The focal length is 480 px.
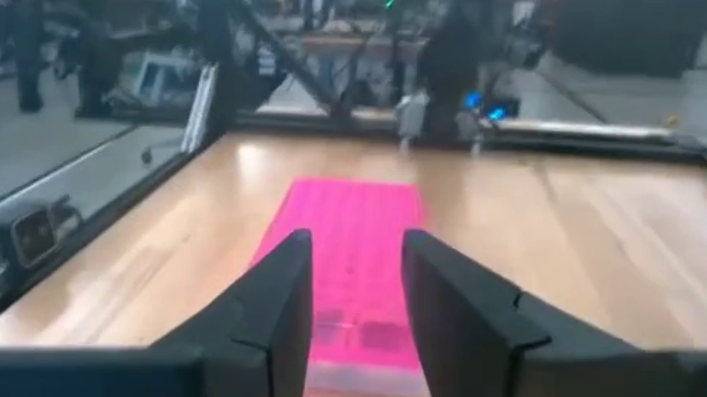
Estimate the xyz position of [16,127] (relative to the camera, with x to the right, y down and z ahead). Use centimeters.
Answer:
(-205.3, -43.4, 274.9)

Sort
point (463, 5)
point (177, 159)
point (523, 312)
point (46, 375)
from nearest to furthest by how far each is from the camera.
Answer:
point (46, 375)
point (523, 312)
point (463, 5)
point (177, 159)

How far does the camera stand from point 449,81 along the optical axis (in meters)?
0.707

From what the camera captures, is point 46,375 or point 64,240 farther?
point 64,240

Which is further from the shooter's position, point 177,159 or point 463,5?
point 177,159

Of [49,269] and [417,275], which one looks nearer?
[417,275]

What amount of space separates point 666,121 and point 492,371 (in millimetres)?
3876

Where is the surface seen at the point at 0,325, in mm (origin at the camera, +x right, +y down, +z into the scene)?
(-265, 96, 342)

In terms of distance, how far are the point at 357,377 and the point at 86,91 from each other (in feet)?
2.167

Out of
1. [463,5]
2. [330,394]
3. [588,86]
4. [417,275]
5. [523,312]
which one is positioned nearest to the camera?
[523,312]

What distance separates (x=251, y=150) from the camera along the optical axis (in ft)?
2.354

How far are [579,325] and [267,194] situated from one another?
0.528m

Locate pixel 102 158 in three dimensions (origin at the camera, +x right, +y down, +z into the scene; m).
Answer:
(-1.353, -0.217, 2.480)

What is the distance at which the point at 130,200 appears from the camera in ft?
1.731

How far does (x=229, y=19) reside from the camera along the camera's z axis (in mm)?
727

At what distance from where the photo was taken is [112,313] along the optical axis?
36.1 cm

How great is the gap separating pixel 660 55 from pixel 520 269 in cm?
485.7

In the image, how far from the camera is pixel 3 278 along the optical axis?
0.380m

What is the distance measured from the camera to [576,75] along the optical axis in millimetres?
4408

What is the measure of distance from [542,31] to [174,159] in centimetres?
50.4

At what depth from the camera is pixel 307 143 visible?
2.499ft

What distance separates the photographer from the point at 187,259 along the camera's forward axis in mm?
439

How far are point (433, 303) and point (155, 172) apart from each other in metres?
0.577
